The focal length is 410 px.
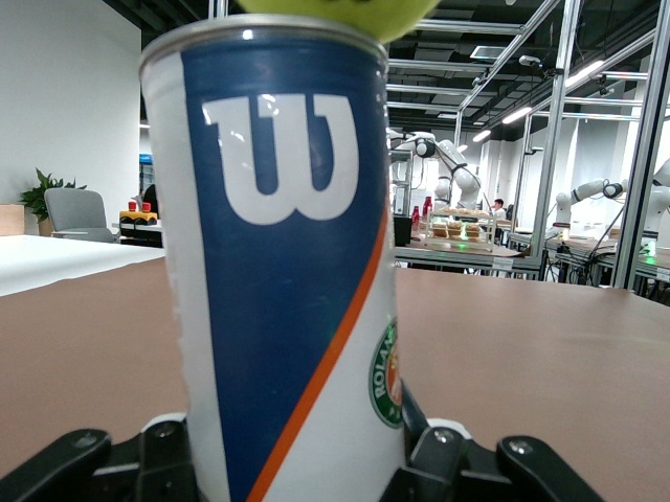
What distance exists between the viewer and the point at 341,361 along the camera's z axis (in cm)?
9.9

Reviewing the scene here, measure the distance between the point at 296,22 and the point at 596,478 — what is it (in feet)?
1.107

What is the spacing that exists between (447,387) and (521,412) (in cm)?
7.1

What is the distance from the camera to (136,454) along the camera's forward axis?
4.11 inches

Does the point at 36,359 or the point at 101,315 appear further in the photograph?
the point at 101,315

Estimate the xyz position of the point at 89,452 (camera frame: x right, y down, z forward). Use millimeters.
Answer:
(-64, 50, 103)

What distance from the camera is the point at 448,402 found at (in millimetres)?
374

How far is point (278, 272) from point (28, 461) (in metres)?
0.078

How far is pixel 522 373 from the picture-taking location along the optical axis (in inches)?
17.79

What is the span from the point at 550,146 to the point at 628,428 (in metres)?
1.598

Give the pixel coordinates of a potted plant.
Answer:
(39,191)

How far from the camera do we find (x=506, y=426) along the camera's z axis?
339 mm

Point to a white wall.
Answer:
(63, 116)

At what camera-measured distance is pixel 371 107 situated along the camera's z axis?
10.0cm

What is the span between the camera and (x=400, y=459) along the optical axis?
0.113 meters

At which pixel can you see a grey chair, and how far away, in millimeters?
[77,215], 2580 millimeters

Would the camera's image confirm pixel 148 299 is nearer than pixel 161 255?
Yes

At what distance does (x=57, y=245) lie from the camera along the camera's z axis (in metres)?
1.092

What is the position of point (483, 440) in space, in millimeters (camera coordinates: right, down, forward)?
(113, 145, 315)

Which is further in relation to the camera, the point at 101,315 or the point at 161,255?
the point at 161,255
